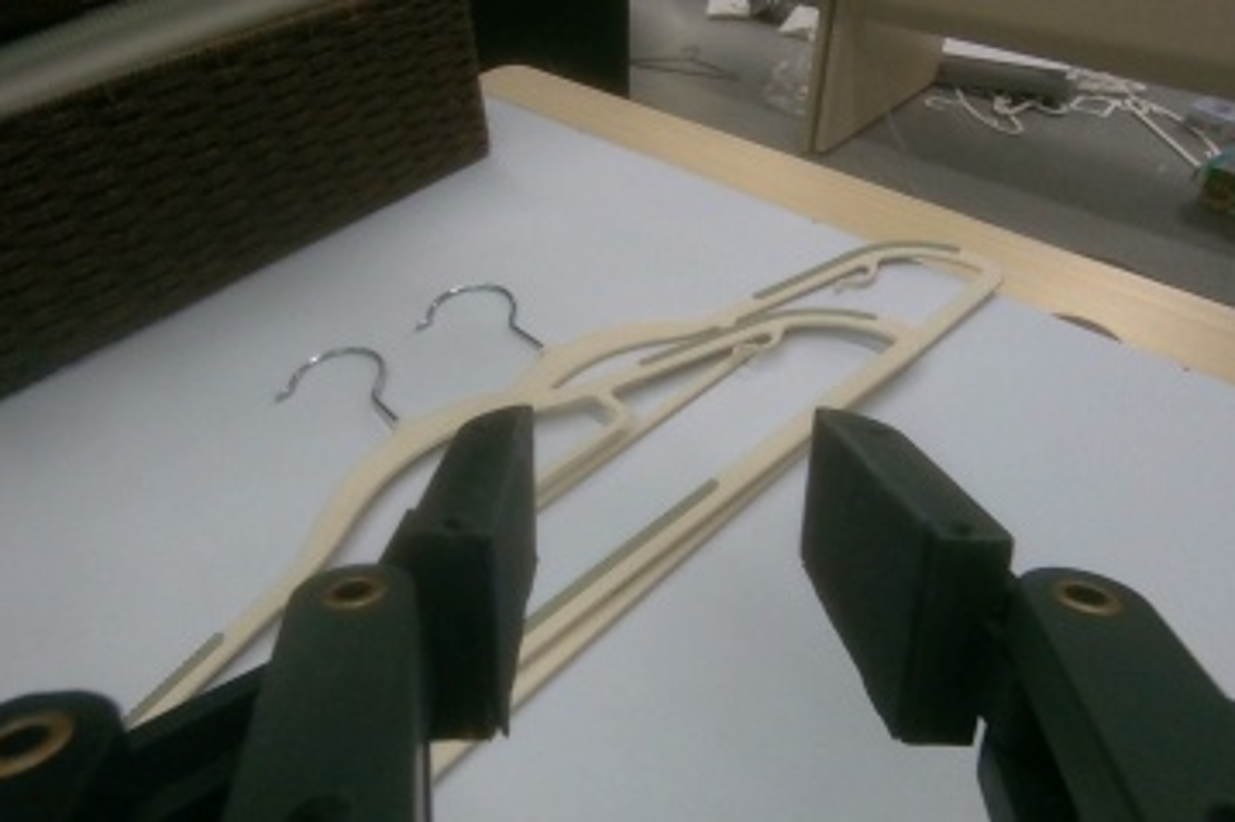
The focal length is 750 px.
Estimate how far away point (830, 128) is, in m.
1.840
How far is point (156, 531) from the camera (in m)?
0.307
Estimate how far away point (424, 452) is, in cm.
32.7
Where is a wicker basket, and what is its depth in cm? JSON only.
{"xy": [91, 211], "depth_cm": 36.1}
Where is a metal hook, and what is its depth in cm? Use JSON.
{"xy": [469, 287], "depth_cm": 41.4}
